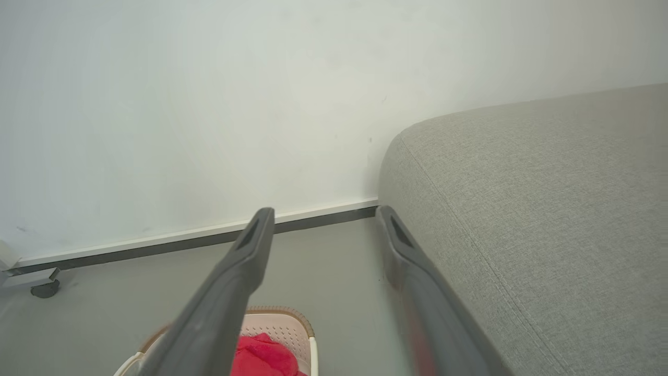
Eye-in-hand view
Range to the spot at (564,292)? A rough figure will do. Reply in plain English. The camera sees the spot at (564,292) at a depth of 0.20 meters.
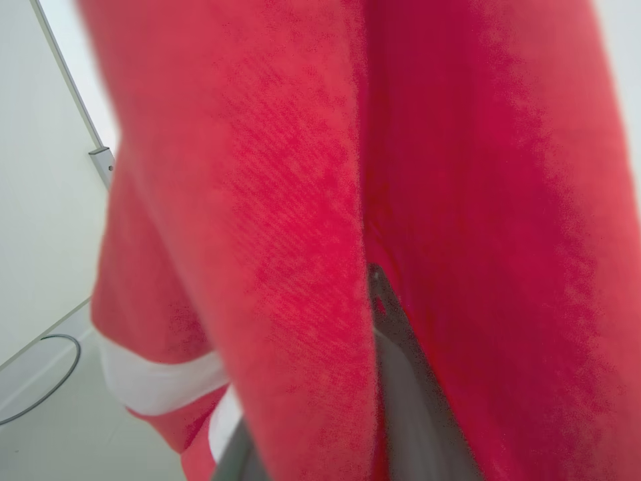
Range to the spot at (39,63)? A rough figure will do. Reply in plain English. The camera sees the spot at (39,63) at a depth of 0.73 meters.
